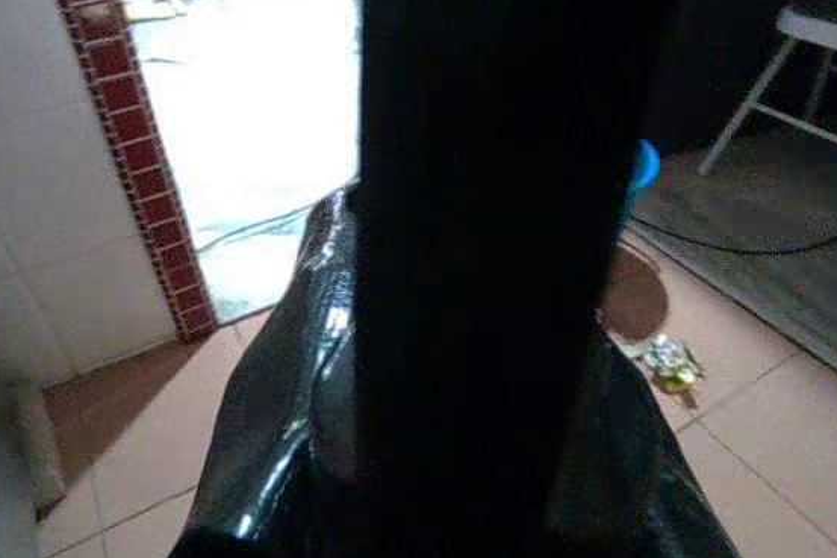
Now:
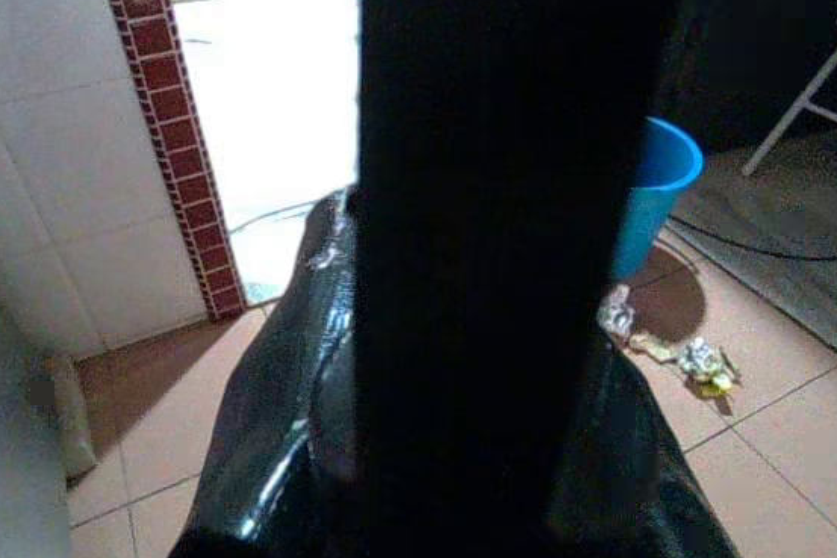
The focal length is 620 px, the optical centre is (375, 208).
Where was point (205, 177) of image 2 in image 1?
[169, 197]
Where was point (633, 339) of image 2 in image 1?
hidden
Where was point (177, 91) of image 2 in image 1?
[138, 111]
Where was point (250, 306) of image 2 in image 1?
[221, 324]
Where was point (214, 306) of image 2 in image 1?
[184, 325]
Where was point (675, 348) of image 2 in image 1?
[640, 345]
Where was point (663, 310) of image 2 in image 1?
[626, 309]
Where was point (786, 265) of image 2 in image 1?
[743, 260]
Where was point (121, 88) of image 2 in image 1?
[81, 111]
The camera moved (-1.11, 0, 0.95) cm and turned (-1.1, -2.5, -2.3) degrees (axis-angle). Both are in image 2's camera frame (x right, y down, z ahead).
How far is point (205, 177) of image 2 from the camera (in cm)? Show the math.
In image 1: (169, 197)
Lens distortion: small
Corrected for the turn = (169, 197) rotated by (1.1, 2.5, 2.3) degrees = (199, 178)
Parallax in x = 199 − 205 = -6 px, too small to triangulate
Depth by eye ≈ 95.8 cm
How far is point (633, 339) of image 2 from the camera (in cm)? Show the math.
In image 1: hidden, so can't triangulate
Depth by eye ≈ 107.0 cm
